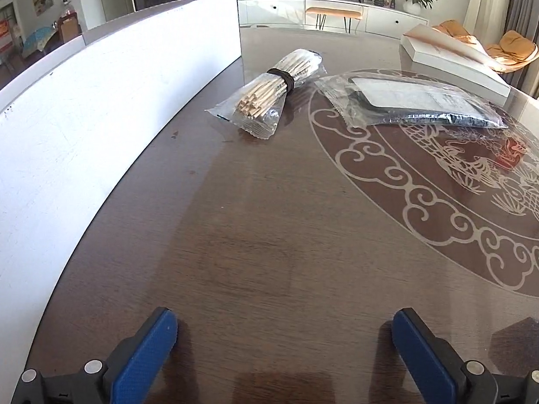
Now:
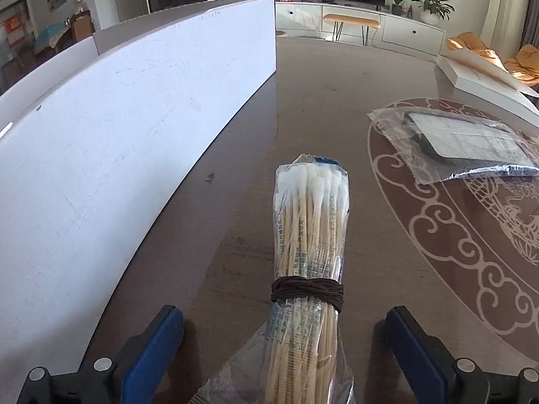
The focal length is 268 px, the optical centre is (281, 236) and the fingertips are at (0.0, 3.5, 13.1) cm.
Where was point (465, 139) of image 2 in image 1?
[406, 95]
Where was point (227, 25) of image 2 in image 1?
[191, 18]
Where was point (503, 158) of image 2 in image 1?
[447, 109]
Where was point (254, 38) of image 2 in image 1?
[217, 28]
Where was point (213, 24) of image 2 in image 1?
[179, 18]
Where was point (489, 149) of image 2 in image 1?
[431, 102]
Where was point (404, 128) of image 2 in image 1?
[345, 88]
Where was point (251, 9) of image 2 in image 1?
[215, 3]
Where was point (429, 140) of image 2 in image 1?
[365, 95]
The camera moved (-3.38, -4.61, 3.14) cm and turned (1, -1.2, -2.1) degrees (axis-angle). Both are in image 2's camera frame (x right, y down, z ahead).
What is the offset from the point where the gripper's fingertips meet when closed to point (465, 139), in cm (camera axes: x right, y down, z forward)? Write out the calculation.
Match in image 1: (406, 95)
Lens distortion: too large to triangulate
Estimated depth ≈ 19.3 cm
Right of the camera ≈ 17.0 cm
Down from the camera ≈ -9.0 cm
Offset = (right, down, depth) - fingertips = (17.0, -9.0, 19.3) - (0.0, 3.5, 13.1) = (17.0, -12.5, 6.2) cm
Would the fingertips close on that exact spot? no
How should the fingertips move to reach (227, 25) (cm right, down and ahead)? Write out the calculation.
Match in image 1: (191, 18)
Lens distortion: too large to triangulate
Estimated depth ≈ 15.7 cm
Right of the camera ≈ -4.2 cm
Down from the camera ≈ -16.4 cm
Offset = (right, down, depth) - fingertips = (-4.2, -16.4, 15.7) - (0.0, 3.5, 13.1) = (-4.2, -19.9, 2.6) cm
Would the fingertips close on that exact spot? no
